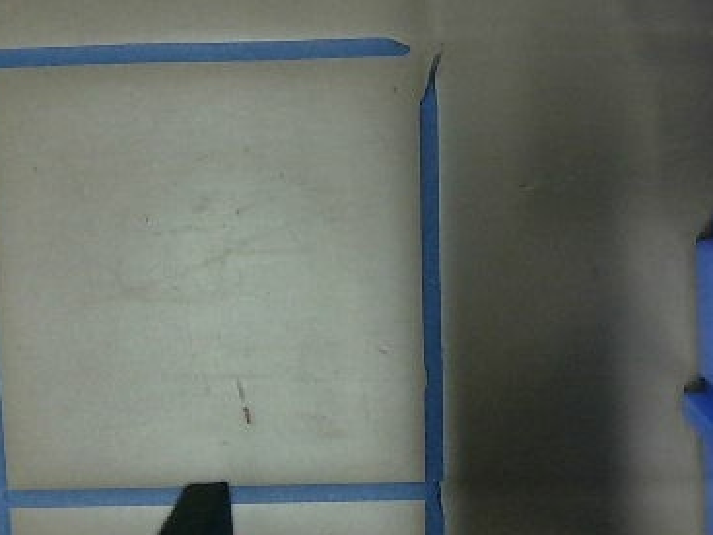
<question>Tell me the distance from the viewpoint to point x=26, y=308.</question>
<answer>Maybe 0.493 metres.</answer>
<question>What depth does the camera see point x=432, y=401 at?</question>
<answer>It's 0.484 metres away.</answer>
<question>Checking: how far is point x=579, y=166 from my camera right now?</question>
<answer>Point x=579, y=166 sits about 0.458 metres away.</answer>
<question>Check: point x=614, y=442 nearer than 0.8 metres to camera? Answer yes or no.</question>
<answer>Yes</answer>
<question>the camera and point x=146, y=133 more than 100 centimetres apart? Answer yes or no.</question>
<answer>No</answer>
